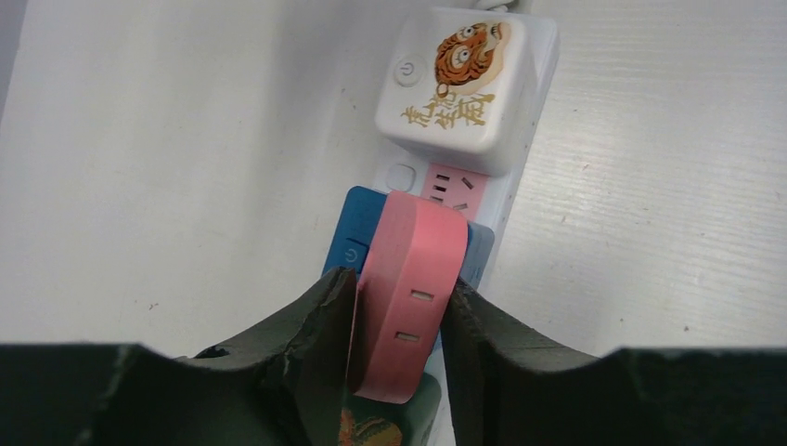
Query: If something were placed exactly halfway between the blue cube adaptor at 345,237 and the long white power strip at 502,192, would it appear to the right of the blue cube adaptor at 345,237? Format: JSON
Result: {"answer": "yes"}
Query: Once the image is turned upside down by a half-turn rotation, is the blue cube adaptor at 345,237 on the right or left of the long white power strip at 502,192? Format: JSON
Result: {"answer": "right"}
